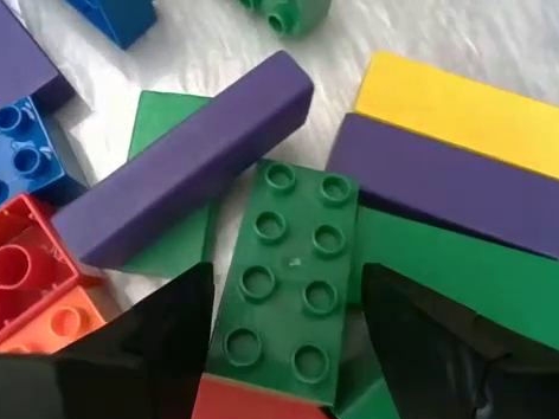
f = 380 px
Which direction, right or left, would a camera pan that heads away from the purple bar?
Right.

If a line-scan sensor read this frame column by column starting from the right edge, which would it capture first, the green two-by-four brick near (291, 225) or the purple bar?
The green two-by-four brick.

